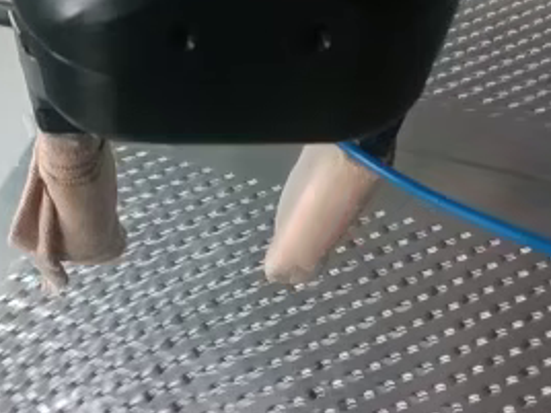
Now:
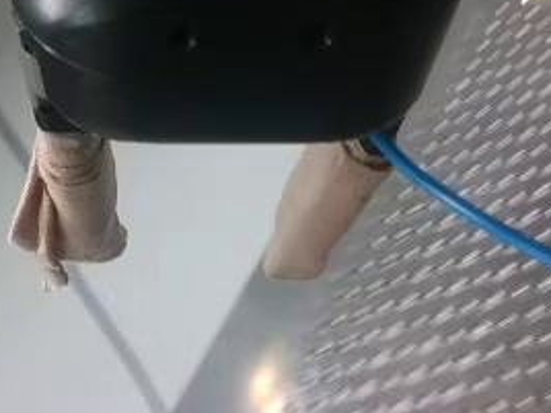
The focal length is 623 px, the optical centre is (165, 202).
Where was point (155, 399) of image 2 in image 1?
out of view
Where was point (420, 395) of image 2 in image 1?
out of view
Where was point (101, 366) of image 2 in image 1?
out of view
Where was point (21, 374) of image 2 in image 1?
out of view
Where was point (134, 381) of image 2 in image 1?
out of view
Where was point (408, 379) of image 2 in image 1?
out of view
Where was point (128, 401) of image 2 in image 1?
out of view
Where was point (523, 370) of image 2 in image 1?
out of view
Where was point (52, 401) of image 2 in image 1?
out of view
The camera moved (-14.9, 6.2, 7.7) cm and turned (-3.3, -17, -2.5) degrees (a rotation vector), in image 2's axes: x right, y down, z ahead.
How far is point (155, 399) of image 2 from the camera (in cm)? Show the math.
Match in image 1: out of view, so can't triangulate
Depth ≈ 109.7 cm
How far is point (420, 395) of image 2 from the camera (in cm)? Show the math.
Match in image 1: out of view, so can't triangulate
Depth ≈ 33.6 cm
